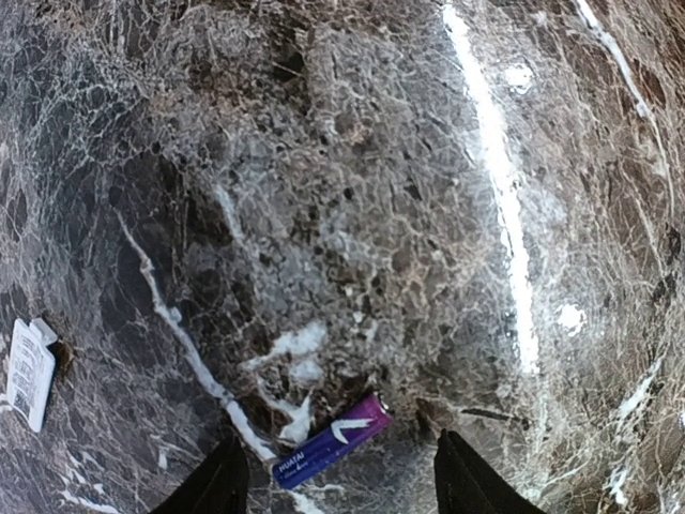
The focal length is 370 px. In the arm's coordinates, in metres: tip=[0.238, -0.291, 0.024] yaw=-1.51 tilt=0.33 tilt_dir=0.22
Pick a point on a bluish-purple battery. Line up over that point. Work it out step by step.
Bluish-purple battery: pixel (367, 418)
Spot straight below the gripper: (342, 446)
Offset right in the image ≈ 0.008 m
Offset up in the image ≈ 0.009 m
Image right, in the arm's axes = (cos(yaw), sin(yaw)) = (cos(-1.51), sin(-1.51)) = (0.061, -0.998)
Image up, in the arm's axes = (-sin(yaw), cos(yaw)) = (0.998, 0.061)
Move = offset right × image right + offset up × image up = 0.008 × (0.061, -0.998) + 0.009 × (0.998, 0.061) = (0.009, -0.007) m
New position = tip + move = (0.238, -0.291) + (0.009, -0.007) = (0.247, -0.298) m
Length of the move = √(0.009² + (-0.007)²) = 0.011 m
Lined up already (within 0.02 m)? 0.011 < 0.02, so yes
